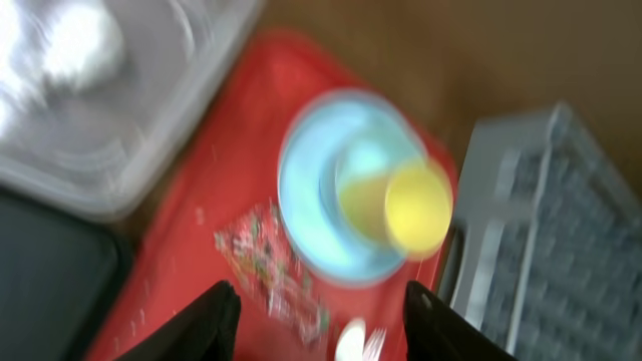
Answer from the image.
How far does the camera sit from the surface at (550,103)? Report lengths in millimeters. 549 millimeters
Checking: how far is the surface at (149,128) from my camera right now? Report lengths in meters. 0.243 meters
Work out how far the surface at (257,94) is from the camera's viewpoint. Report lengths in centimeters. 29.3 centimeters
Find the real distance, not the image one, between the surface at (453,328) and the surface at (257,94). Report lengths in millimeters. 266 millimeters
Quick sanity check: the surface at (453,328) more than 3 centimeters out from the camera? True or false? True
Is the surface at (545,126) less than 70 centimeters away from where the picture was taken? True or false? True
